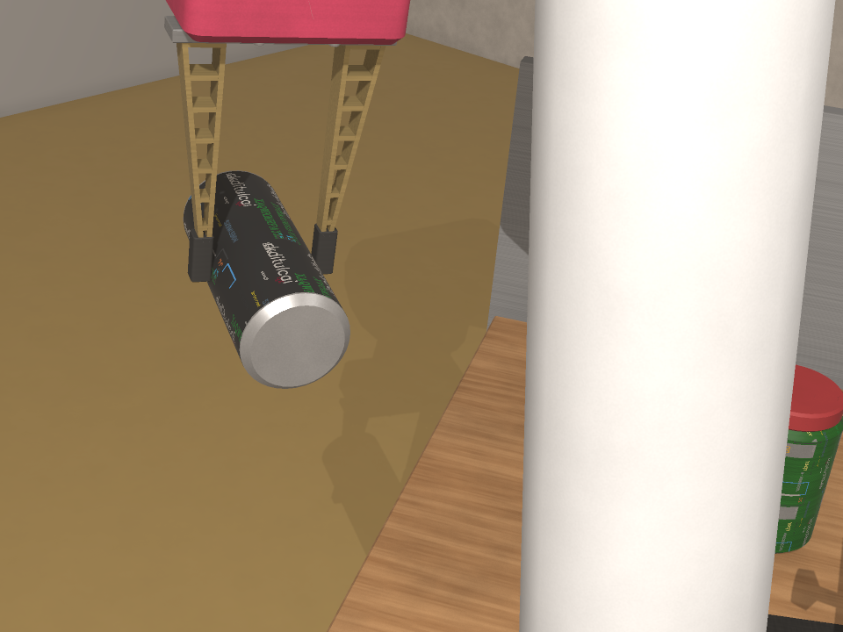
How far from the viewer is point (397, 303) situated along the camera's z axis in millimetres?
2645

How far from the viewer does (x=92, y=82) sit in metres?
3.623

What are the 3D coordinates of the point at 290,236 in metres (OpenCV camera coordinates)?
(-0.065, -0.039, 0.602)

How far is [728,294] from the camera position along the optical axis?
0.330 metres

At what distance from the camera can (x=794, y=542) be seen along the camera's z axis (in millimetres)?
905

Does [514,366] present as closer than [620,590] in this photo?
No

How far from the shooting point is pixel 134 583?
180.3 centimetres

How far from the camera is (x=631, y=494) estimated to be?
1.160ft

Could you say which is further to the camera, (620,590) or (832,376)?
(832,376)

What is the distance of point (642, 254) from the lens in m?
0.328

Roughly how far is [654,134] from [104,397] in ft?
6.648

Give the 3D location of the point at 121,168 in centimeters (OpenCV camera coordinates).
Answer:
(-77.8, -38.4, 317.5)

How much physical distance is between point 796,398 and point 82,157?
2.658 meters

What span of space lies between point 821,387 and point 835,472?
0.160 meters

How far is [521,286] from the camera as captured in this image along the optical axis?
1.212 metres

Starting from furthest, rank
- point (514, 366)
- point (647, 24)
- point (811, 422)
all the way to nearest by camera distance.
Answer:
point (514, 366)
point (811, 422)
point (647, 24)

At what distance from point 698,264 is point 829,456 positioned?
60.1cm

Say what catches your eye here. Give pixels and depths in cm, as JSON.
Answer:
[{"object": "can", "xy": [270, 286], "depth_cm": 55.9}]
